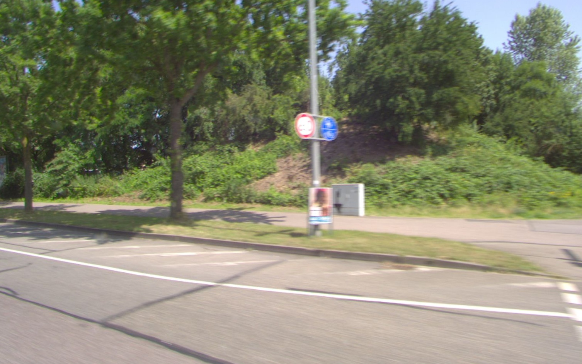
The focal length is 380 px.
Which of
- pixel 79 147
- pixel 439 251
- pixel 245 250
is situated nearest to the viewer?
pixel 439 251

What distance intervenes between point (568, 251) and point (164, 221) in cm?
1075

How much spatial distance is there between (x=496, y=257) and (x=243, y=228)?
6833 millimetres

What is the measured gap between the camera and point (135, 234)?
11.2 metres

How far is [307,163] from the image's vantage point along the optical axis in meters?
21.0

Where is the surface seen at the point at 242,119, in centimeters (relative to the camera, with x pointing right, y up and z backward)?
(-300, 369, -2333)

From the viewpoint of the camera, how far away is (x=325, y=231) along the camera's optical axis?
10266 mm

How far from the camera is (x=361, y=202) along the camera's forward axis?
44.7 feet

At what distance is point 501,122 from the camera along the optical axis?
29.8 meters

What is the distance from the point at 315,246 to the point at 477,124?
31104mm

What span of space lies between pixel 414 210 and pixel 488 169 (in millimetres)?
5976

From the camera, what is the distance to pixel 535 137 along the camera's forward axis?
26.3m

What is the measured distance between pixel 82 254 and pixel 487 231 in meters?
10.0

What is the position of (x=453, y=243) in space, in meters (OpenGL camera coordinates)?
(3.68, -1.34, -8.60)

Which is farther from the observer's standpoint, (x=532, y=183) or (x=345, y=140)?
(x=345, y=140)

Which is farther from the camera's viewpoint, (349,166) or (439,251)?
(349,166)

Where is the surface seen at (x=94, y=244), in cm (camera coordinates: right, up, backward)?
(-496, -151, -960)

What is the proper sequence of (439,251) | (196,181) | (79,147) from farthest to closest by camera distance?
(79,147) > (196,181) > (439,251)

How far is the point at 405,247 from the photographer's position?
7.97 meters

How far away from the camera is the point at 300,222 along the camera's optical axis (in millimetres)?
12469

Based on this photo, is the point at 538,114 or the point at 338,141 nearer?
the point at 338,141

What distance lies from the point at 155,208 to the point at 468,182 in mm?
14568

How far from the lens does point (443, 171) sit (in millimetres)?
17090
